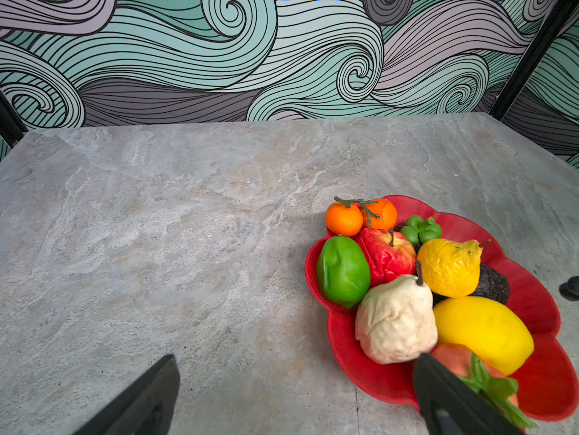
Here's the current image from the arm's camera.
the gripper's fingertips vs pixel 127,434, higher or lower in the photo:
higher
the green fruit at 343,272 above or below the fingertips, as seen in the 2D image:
above
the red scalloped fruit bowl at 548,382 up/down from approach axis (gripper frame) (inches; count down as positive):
4.6
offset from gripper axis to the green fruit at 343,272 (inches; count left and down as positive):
[-1.8, 2.1]
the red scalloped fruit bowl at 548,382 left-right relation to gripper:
right
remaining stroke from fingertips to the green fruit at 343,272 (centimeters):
12.4
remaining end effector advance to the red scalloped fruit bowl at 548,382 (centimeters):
6.5
